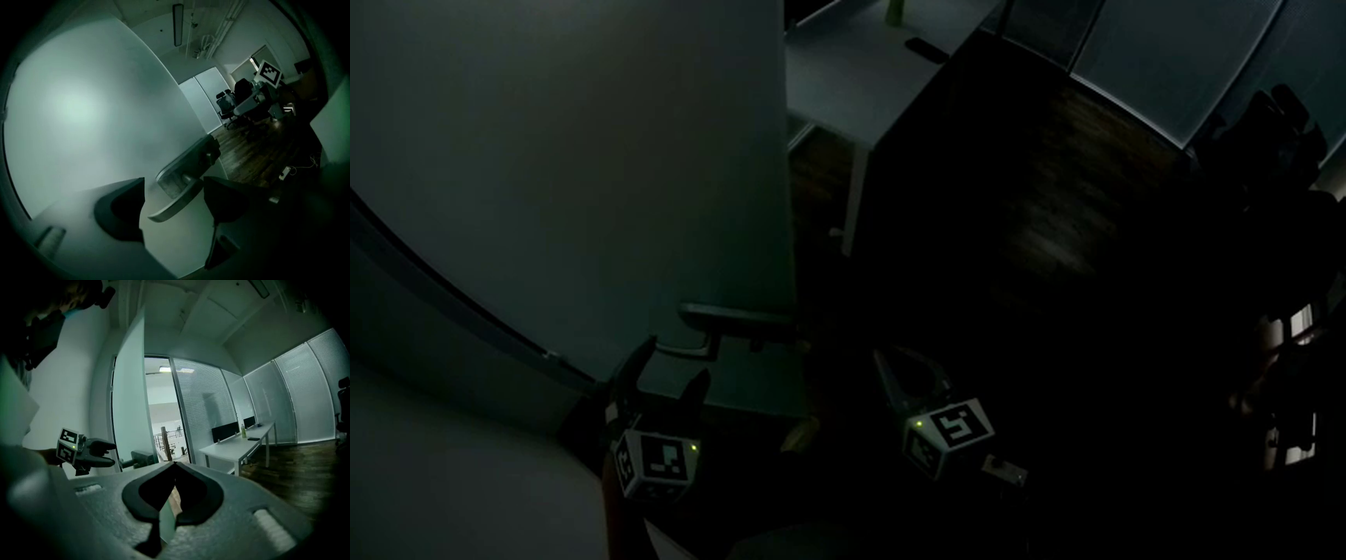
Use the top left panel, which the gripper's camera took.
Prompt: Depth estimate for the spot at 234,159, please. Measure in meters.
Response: Looks like 1.246 m.

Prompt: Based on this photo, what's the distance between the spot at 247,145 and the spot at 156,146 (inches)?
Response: approx 71.0 in

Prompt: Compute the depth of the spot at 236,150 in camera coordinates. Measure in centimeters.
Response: About 140.0 cm from the camera.

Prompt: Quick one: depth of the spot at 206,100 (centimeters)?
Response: Roughly 274.1 cm.

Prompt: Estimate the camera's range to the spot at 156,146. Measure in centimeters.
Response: Its depth is about 17.1 cm.

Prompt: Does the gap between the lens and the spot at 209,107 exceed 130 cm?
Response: yes

